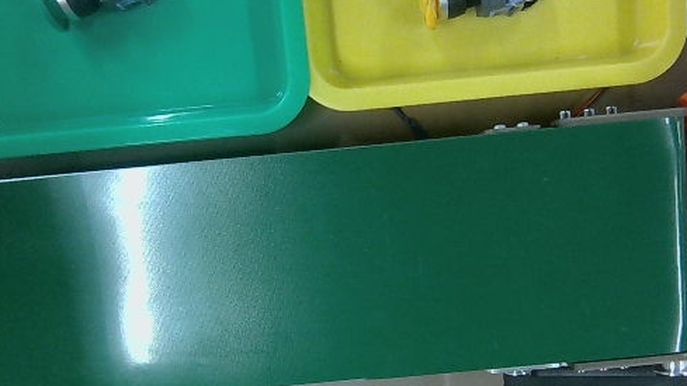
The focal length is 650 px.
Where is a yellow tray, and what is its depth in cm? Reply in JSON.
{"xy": [607, 24], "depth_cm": 45.7}
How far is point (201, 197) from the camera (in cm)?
40.2
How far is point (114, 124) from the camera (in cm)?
44.4
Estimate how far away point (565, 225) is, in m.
0.405
